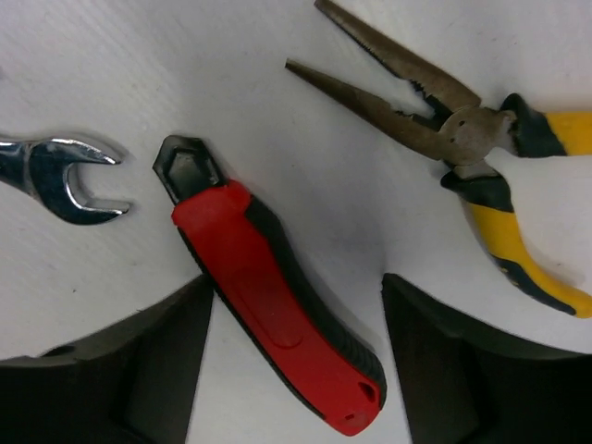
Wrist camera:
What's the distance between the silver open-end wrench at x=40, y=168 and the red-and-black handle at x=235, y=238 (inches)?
Around 2.7 in, point to point.
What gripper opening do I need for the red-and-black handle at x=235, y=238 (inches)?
I'd estimate 1.2 in.
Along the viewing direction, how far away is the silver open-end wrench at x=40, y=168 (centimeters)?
Roughly 11.9 cm from the viewpoint.
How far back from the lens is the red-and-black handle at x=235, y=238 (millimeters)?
The camera is 125 mm from the red-and-black handle at x=235, y=238.
